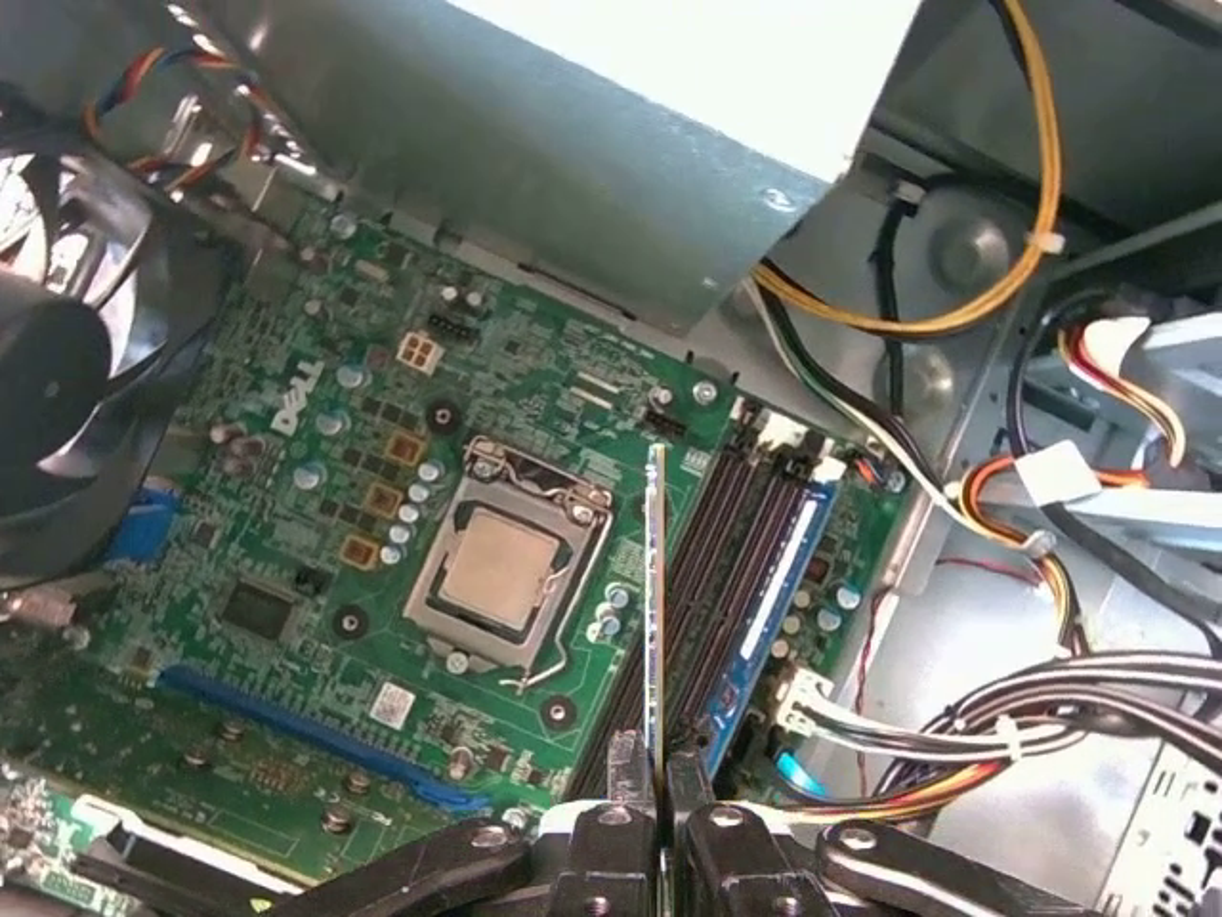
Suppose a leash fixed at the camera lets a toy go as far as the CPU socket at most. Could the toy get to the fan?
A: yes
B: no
A
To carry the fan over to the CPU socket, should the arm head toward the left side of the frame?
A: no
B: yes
A
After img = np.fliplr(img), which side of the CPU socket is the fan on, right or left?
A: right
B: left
A
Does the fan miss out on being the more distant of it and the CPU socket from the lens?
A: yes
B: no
A
